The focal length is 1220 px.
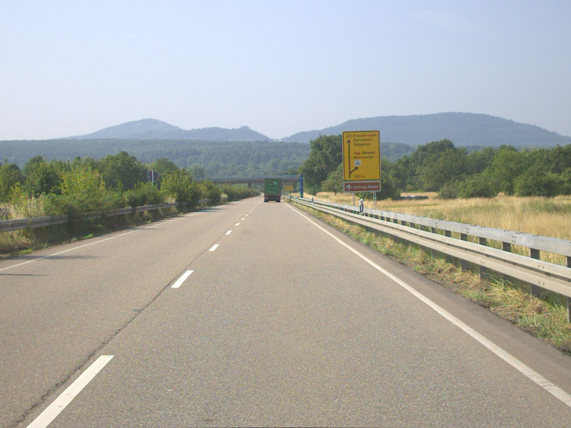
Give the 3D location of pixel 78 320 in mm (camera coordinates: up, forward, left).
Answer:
(-1238, 14330, 2424)

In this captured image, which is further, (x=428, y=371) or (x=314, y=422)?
(x=428, y=371)

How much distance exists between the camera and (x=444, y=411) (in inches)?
334

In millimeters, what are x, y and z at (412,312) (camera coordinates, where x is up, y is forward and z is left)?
(-1213, 15091, -1564)

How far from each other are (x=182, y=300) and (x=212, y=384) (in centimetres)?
721

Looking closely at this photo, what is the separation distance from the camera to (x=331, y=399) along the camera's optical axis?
891 cm

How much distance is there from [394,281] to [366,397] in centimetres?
1101

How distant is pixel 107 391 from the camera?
9408 mm

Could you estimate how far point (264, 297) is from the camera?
57.3 ft

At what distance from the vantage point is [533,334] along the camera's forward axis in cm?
1304

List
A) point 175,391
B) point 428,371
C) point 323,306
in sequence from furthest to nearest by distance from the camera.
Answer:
1. point 323,306
2. point 428,371
3. point 175,391

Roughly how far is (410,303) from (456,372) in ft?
19.9

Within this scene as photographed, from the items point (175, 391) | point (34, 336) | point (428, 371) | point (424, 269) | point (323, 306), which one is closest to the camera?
point (175, 391)

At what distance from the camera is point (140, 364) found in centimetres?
1079

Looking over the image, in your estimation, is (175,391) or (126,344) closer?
(175,391)

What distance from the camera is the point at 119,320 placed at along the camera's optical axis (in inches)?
562

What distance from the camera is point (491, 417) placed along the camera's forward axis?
8237mm

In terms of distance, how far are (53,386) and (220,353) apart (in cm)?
228

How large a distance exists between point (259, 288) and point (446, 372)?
8.73 m

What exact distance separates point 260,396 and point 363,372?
1424 mm

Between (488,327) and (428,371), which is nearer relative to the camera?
(428,371)

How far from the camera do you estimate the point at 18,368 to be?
10482 millimetres

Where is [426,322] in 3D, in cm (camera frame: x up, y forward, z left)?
(-124, 1412, -162)
